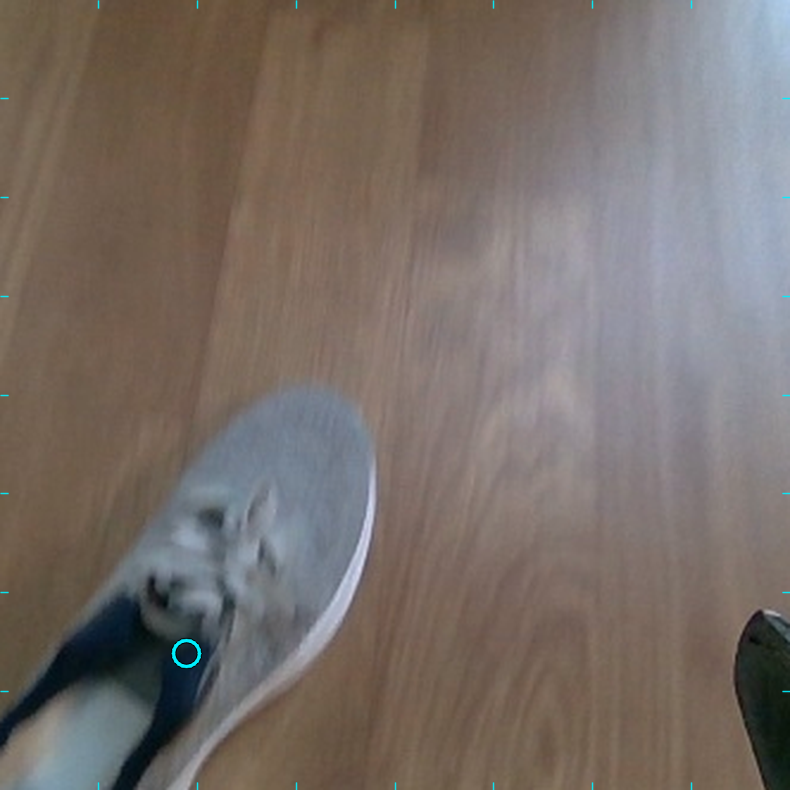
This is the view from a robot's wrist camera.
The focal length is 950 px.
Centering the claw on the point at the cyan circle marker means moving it 4 cm left and 18 cm down.
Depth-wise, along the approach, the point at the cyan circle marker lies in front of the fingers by 18 cm.
